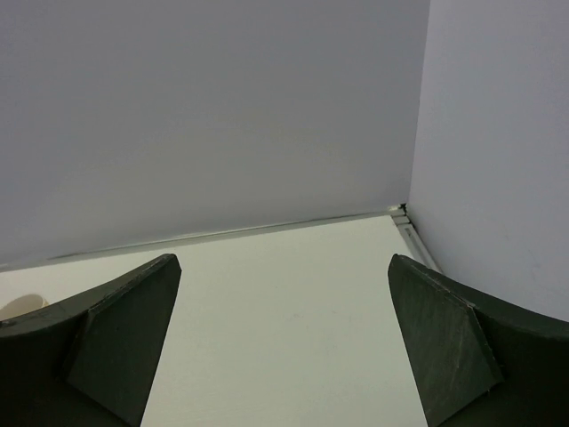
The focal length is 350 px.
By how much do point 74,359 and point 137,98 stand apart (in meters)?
0.63

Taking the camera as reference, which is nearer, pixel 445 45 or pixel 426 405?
pixel 426 405

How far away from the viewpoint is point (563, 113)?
364 millimetres

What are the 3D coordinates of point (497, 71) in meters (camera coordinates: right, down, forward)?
(0.282, -0.184, 0.452)

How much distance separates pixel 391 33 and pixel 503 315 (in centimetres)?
63.2

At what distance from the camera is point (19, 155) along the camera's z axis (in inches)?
26.36

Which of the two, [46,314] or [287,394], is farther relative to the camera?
[287,394]

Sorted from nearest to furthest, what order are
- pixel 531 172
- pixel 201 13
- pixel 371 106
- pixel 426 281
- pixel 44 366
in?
pixel 44 366 → pixel 426 281 → pixel 531 172 → pixel 201 13 → pixel 371 106

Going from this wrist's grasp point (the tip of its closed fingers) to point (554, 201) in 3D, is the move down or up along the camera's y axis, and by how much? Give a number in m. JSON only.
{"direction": "up", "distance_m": 0.033}

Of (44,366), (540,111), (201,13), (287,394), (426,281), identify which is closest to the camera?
(44,366)

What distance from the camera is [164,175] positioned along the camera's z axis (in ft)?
2.38

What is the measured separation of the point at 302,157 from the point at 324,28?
0.797 feet

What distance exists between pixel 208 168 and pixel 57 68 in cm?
30.8

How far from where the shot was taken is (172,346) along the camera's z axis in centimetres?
58.1

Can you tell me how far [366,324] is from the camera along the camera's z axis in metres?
0.57

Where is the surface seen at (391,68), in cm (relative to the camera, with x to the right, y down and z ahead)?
(20.1, -26.1, 63.6)

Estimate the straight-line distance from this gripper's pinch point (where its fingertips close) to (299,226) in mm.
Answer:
664

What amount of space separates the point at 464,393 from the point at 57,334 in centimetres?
9.4

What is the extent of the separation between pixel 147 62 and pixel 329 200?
1.510 ft

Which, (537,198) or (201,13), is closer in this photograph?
(537,198)

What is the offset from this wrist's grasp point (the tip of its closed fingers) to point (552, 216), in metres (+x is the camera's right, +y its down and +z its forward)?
(0.312, -0.016, 0.249)

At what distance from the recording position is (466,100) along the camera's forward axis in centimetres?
53.1

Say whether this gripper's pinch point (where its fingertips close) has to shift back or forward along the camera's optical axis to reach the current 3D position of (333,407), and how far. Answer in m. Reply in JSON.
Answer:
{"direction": "forward", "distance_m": 0.323}

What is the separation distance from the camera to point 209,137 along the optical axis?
2.249 ft

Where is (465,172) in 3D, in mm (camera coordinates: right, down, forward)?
(298, -65, 564)

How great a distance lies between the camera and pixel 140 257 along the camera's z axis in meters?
0.78

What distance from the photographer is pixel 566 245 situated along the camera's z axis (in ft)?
1.26
